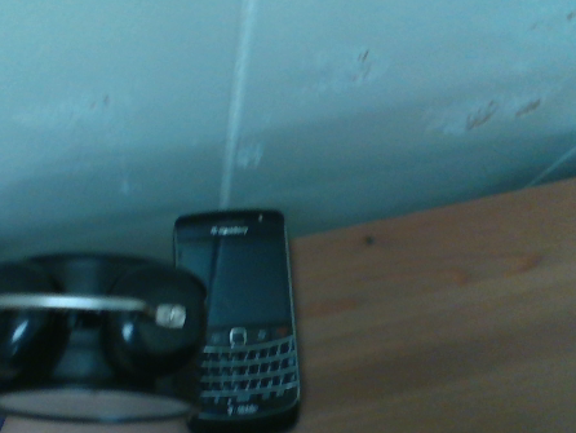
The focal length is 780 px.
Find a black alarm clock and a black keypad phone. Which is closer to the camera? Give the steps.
Black alarm clock: at (80, 335), depth ≈ 30.9 cm
Black keypad phone: at (242, 322), depth ≈ 39.7 cm
Comparison: 30.9 < 39.7
Closer: black alarm clock
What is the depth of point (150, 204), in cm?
41.1
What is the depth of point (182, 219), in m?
0.404
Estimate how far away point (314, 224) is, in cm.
51.7
